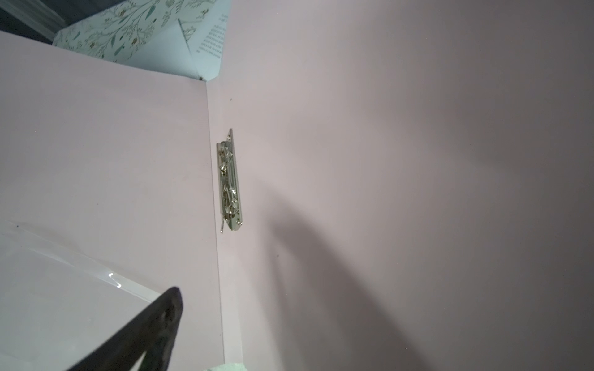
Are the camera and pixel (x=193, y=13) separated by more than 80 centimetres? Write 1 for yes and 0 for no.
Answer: 0
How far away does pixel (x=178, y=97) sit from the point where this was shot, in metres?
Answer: 0.272 metres
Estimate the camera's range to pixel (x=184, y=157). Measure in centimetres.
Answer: 23.4 centimetres
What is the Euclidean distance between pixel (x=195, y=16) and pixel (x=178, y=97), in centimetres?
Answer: 16.8 centimetres
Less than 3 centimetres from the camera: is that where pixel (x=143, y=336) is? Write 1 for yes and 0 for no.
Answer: 0
